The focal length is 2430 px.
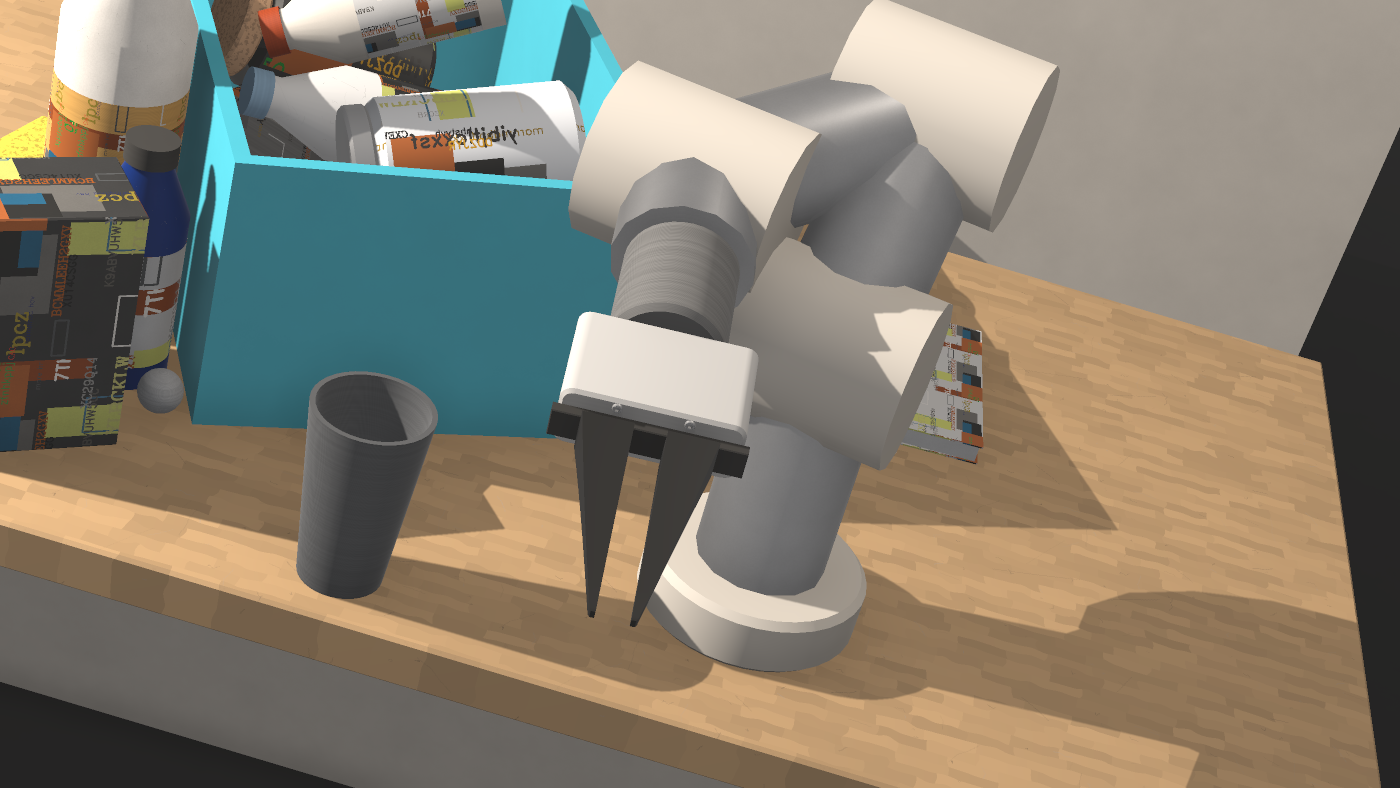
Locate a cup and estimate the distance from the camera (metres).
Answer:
[359, 478], 1.228 metres

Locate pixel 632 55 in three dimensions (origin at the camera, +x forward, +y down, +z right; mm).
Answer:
(1878, -261, -52)

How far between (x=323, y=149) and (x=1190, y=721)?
622mm

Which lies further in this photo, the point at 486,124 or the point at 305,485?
the point at 486,124

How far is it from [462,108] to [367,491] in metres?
0.28

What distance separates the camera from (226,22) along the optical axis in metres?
1.55

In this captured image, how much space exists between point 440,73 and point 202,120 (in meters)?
0.35

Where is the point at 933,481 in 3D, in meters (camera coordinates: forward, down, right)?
(1.520, 0.055, 0.146)

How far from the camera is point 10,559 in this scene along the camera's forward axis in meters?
1.27

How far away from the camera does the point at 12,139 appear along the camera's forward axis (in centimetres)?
152.6

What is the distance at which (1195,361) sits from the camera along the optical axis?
1742 millimetres

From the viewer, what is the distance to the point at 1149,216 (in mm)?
1879

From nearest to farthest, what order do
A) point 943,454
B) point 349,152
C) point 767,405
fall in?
point 767,405 < point 349,152 < point 943,454

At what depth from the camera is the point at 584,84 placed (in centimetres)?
154.1

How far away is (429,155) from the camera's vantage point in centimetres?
139.7

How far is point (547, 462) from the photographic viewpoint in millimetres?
1432

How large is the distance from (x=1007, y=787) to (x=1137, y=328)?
565 millimetres

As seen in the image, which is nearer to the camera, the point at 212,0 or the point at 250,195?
the point at 250,195
